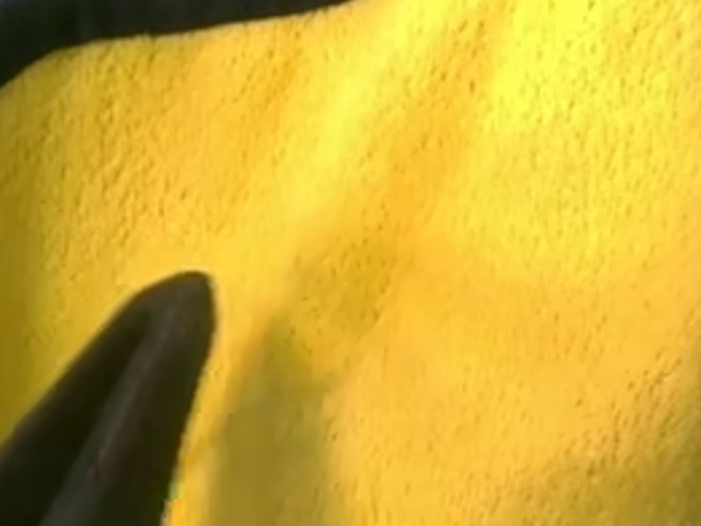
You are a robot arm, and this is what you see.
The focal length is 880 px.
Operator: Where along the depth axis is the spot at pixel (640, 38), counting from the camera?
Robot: 12.3 cm.
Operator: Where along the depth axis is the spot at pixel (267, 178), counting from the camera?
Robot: 14.6 cm.
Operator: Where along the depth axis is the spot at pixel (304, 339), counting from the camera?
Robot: 14.0 cm.
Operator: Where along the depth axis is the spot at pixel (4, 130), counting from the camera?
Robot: 15.2 cm.
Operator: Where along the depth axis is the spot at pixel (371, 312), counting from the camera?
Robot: 13.8 cm.
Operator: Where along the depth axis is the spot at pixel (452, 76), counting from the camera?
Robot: 13.5 cm.
